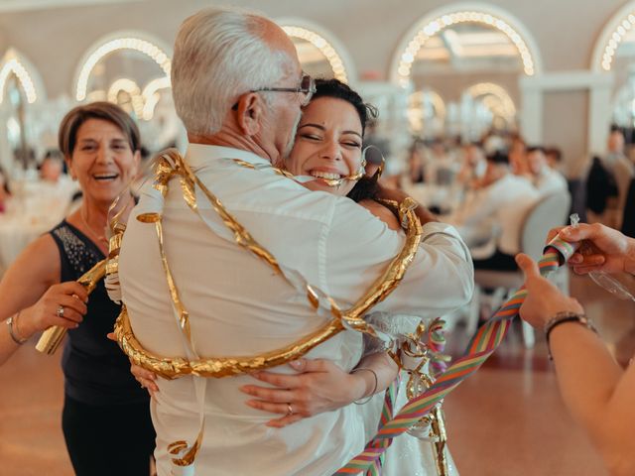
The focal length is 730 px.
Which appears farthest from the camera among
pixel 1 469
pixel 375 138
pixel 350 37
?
pixel 350 37

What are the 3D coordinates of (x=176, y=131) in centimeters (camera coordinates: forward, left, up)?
(965, 187, 141)

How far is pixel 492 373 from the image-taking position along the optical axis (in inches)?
165

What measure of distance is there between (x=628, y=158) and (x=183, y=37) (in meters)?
9.10

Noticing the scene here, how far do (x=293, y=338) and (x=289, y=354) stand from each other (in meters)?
0.02

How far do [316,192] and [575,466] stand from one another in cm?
245

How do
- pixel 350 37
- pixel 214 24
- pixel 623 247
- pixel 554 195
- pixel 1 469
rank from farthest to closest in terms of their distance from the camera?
pixel 350 37 > pixel 554 195 > pixel 1 469 > pixel 623 247 > pixel 214 24

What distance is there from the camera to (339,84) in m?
1.55

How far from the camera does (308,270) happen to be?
3.39 ft

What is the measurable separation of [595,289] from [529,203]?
5.79ft

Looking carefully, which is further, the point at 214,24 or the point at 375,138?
the point at 375,138

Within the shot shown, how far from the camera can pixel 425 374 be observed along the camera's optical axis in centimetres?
139

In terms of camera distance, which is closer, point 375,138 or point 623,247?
point 623,247

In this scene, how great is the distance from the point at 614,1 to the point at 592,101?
3.98ft

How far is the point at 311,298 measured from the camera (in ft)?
3.40

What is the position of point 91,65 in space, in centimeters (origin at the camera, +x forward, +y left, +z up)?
(1116, 345, 263)

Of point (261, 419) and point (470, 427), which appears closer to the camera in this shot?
point (261, 419)

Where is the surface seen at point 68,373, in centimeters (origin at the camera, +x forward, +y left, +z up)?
(185, 63, -34)

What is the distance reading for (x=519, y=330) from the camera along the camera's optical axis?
5.16 m

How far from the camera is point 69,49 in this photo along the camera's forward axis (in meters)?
11.3

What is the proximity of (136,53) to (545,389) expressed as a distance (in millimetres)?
8823

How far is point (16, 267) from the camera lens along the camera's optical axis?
1.72 m

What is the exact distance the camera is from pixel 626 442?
0.94 meters
